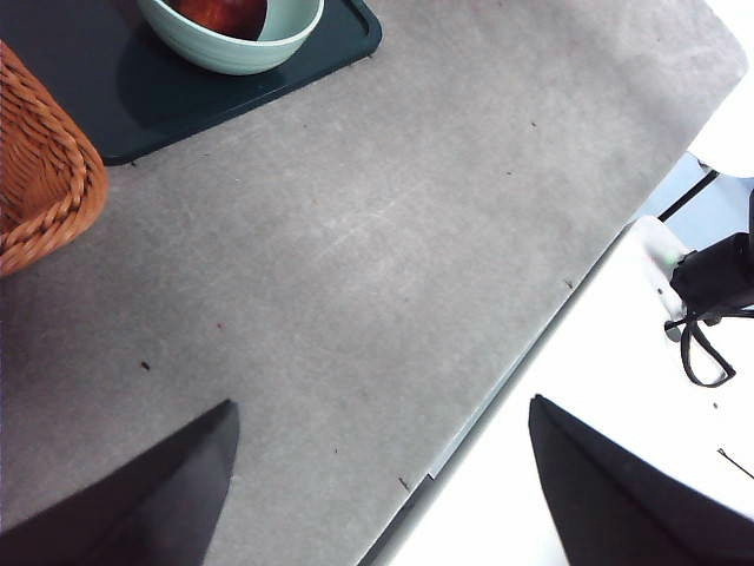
<question>aim check on the bowl located at (291, 20), tolerance 2 inches
[A] No
[B] Yes</question>
<answer>A</answer>
<question>How distant is the red apple located at (237, 18) from the gripper fingertips?
[A] 4.4 inches
[B] 12.0 inches
[C] 2.7 inches
[D] 7.3 inches</question>
<answer>B</answer>
<question>How far left or right should I steer the arm to line up with the basket located at (53, 177)?
[A] 6.0 inches left
[B] 6.0 inches right</question>
<answer>A</answer>
